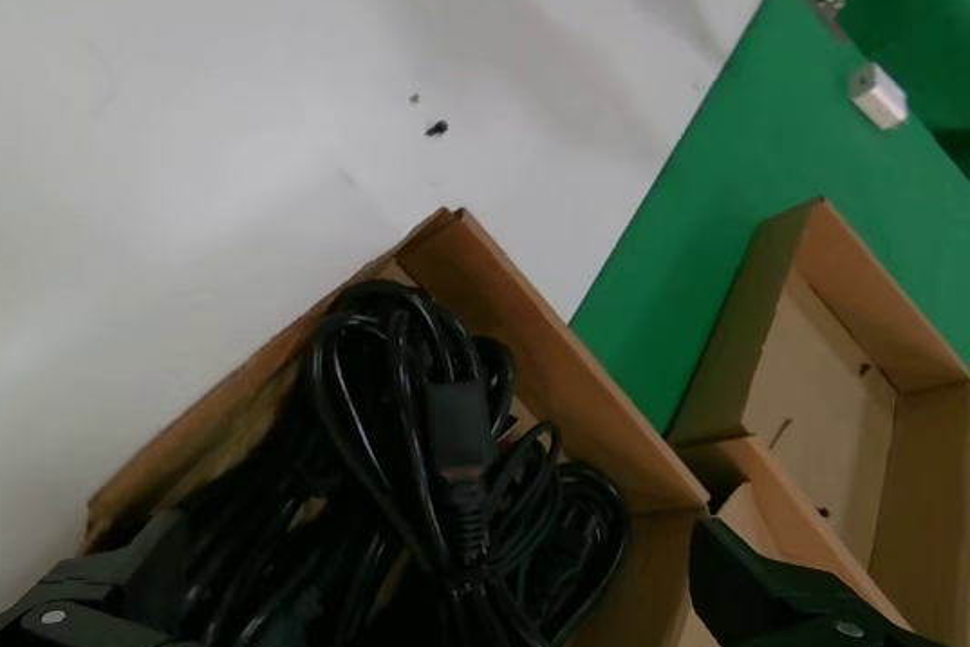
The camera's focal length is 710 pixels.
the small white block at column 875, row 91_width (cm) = 4.7
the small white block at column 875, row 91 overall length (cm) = 6.7
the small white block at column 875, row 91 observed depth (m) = 0.712
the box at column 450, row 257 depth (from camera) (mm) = 320
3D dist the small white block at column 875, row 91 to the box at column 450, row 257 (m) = 0.625
